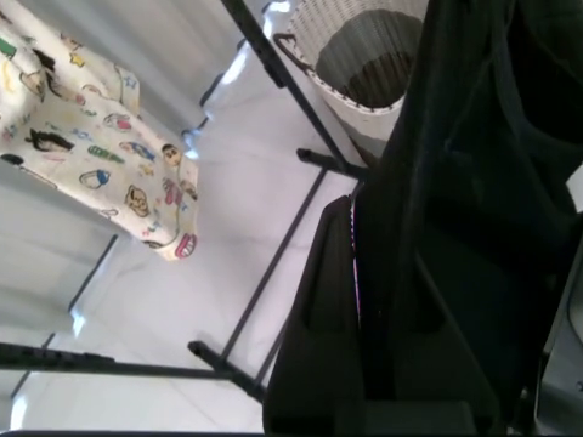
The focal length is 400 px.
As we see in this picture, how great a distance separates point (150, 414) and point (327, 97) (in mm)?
1032

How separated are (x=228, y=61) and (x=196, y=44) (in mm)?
186

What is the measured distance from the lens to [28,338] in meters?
1.35

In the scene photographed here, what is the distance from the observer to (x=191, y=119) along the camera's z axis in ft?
5.04

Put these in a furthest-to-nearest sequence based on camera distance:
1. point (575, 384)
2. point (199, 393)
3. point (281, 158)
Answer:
point (281, 158), point (199, 393), point (575, 384)

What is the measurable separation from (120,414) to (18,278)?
1.732 feet

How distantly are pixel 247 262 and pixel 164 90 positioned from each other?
66.4cm

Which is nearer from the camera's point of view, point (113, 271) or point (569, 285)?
point (569, 285)

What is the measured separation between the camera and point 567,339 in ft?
0.87

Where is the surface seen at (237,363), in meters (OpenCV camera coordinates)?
(-0.152, 0.417, 1.135)

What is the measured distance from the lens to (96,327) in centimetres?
139.4

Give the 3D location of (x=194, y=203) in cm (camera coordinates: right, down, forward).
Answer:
(-16.4, -2.5, 68.9)

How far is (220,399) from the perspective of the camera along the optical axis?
3.637ft

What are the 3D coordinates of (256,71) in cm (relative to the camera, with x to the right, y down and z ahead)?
(-13.5, -58.9, 158.6)

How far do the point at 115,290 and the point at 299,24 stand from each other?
42.05 inches

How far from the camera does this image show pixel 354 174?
1208 millimetres

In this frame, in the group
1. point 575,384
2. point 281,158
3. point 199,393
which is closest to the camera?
point 575,384

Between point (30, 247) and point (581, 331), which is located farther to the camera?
point (30, 247)

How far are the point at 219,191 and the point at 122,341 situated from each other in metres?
0.60

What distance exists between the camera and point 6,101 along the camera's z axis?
0.47 metres

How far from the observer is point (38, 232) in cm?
126.2

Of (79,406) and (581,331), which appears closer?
(581,331)

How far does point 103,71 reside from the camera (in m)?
0.67
